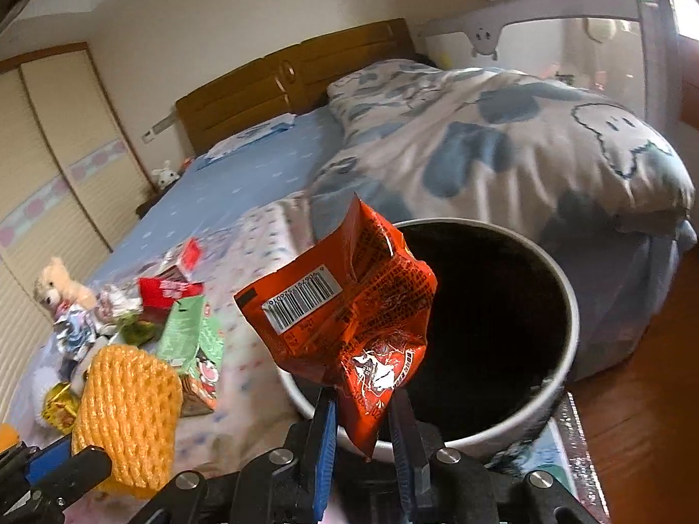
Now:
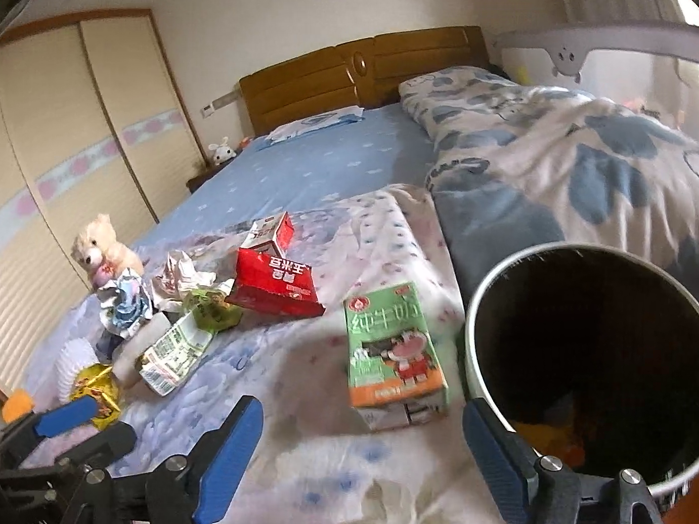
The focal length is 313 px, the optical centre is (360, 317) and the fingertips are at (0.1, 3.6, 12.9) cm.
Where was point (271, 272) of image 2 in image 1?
[162, 293]
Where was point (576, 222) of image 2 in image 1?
[427, 200]
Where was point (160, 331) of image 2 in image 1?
[98, 350]
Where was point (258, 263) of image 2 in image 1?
[153, 288]
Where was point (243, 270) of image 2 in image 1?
[145, 295]
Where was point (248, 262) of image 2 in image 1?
[147, 288]
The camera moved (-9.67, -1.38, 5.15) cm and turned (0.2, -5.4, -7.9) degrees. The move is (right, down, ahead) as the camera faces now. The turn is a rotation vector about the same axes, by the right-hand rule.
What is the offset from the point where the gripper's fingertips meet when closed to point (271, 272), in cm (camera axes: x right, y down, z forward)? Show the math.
In image 1: (162, 293)
Lens distortion: too large to triangulate
Depth ≈ 23.2 cm
Right of the camera ≈ -6.9 cm
Down from the camera ≈ -3.4 cm
From the fingertips = (right, down, depth) - fingertips = (-6.9, -3.4, 23.2) - (0.1, 3.6, 12.9) = (-7.0, -7.0, 10.3) cm
If I closed now, would that point be between the fingertips? no
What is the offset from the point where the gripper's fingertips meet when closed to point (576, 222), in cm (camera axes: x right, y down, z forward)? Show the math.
In image 1: (427, 200)
Lens distortion: too large to triangulate
Depth ≈ 23.8 cm
Right of the camera ≈ 20.8 cm
Down from the camera ≈ -9.1 cm
From the fingertips = (right, down, depth) - fingertips = (20.8, -9.1, 23.8) - (0.1, 3.6, 12.9) = (20.7, -12.7, 10.9) cm
If I closed now, would that point be between the fingertips? no
